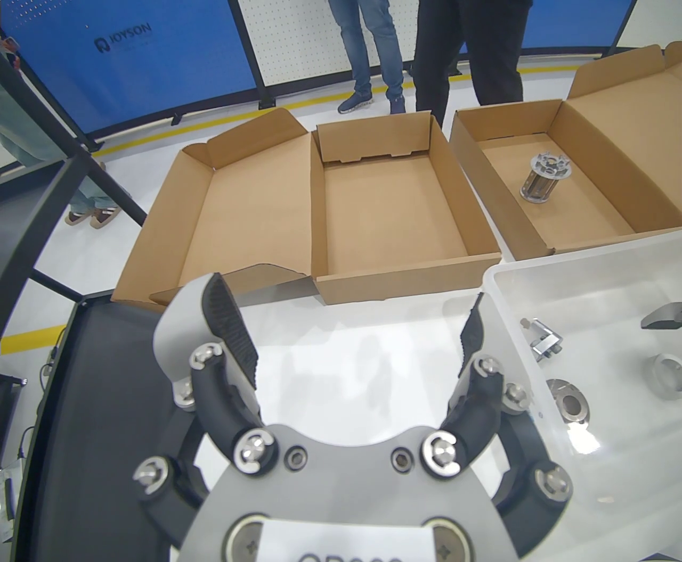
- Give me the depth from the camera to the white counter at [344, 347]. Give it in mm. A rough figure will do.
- 309 millimetres.
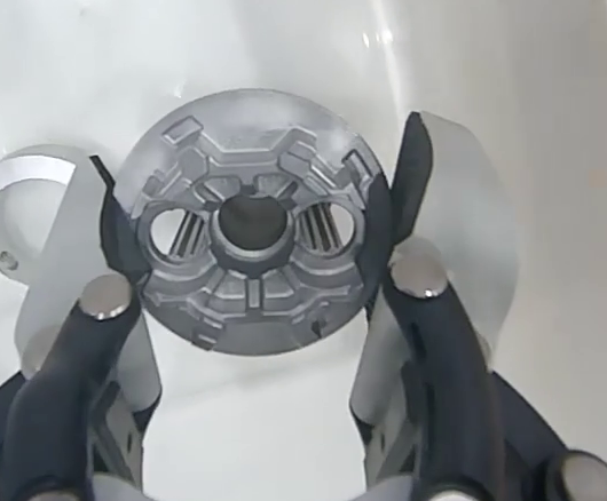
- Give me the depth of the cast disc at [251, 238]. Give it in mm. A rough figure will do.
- 113 millimetres.
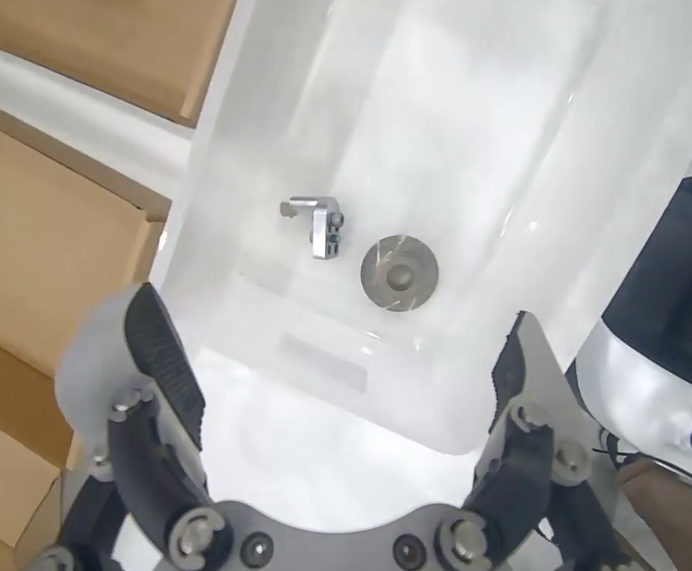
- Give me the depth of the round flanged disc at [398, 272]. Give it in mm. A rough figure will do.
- 267 millimetres.
